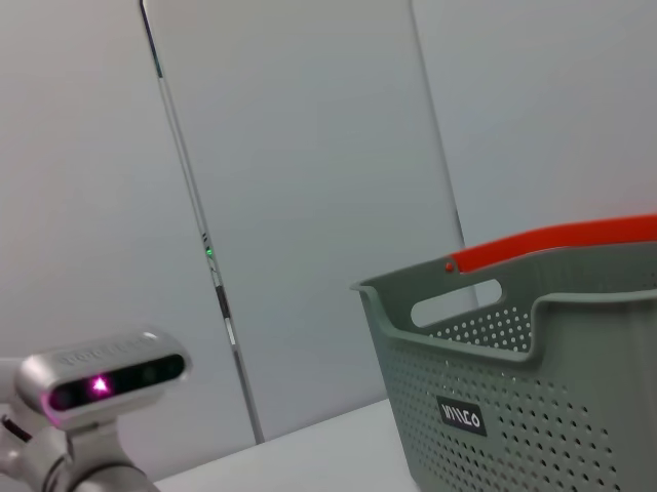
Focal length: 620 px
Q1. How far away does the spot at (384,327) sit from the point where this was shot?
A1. Around 0.519 meters.

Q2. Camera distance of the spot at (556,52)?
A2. Around 0.669 meters.

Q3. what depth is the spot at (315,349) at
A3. Around 0.836 meters.

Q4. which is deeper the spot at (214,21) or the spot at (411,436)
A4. The spot at (214,21).

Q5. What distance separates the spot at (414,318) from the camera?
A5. Around 0.878 meters.

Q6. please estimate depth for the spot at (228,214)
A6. Around 0.803 meters.

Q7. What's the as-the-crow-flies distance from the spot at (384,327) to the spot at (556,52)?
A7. Around 0.369 meters.

